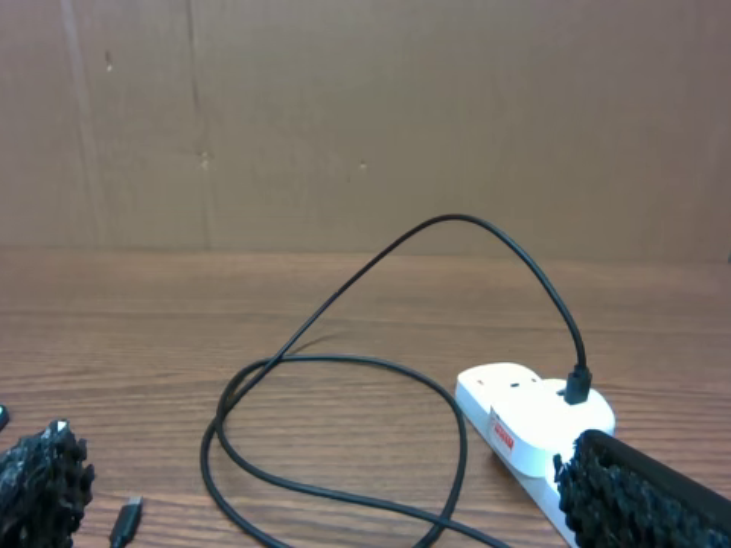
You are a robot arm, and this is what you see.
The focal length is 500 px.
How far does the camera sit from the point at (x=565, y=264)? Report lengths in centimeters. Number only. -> 62.8
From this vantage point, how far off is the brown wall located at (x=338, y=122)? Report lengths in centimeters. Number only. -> 56.9
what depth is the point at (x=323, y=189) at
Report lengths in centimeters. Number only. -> 60.2
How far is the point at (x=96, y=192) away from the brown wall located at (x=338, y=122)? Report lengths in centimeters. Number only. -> 31.4
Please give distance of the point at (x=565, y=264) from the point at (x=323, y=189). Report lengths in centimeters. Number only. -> 31.3
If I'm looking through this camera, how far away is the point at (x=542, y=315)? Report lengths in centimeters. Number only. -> 51.1
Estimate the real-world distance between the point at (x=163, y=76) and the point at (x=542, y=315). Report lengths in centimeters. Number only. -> 48.6
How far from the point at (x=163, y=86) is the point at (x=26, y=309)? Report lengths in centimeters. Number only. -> 28.4
